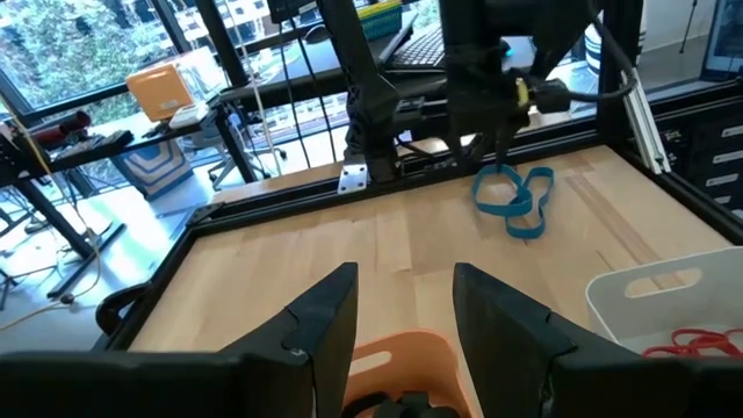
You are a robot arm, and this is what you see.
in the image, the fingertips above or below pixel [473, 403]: Above.
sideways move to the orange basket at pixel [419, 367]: Right: 2.5 cm.
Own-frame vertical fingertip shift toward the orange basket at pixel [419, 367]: Down.
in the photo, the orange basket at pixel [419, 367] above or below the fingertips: Below.
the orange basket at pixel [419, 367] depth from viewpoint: 30.2 cm.
